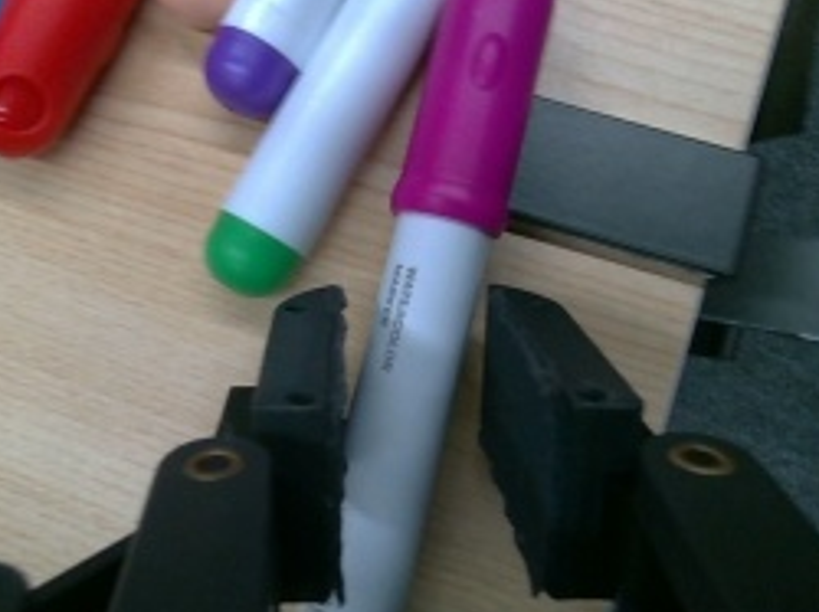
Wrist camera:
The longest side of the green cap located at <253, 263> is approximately 1.3cm.
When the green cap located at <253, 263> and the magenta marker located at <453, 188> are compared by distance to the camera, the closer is the magenta marker.
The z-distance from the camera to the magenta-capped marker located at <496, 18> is 8.6cm.
